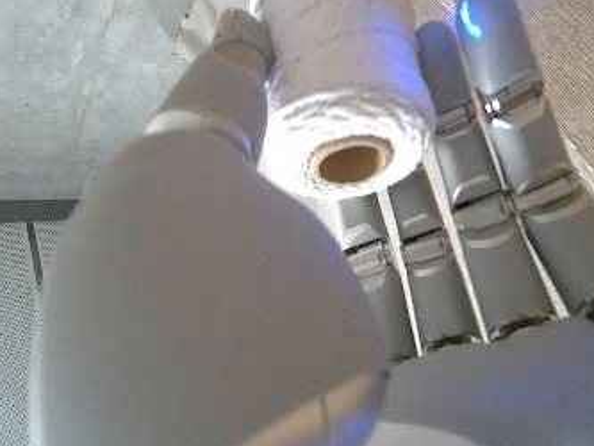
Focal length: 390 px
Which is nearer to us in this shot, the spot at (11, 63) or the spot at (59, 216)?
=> The spot at (11, 63) sits closer.
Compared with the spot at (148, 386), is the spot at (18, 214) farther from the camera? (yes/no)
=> yes
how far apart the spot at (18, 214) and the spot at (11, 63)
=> Around 445 mm, point to point.
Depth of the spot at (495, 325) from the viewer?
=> Roughly 95 mm.
